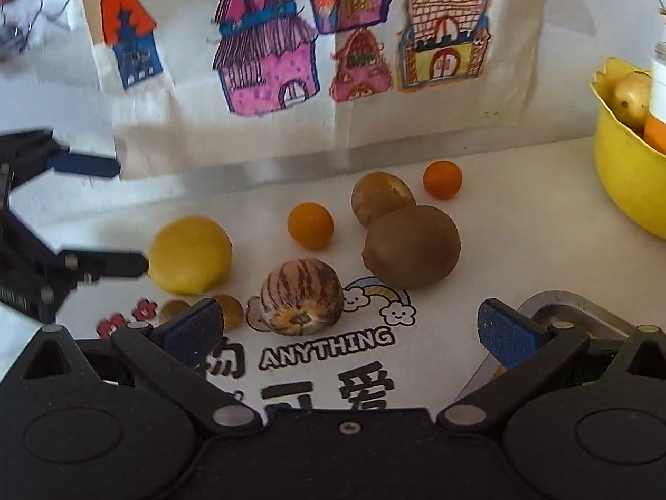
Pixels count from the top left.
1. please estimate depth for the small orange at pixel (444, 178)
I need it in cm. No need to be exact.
approximately 32 cm
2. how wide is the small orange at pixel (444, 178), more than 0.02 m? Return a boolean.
true
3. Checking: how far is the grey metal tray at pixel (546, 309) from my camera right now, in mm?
approximately 240 mm
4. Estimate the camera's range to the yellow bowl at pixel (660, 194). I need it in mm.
approximately 245 mm
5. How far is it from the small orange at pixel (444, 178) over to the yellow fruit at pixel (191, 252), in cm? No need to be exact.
approximately 21 cm
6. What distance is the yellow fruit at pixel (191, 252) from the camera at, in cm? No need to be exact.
approximately 24 cm
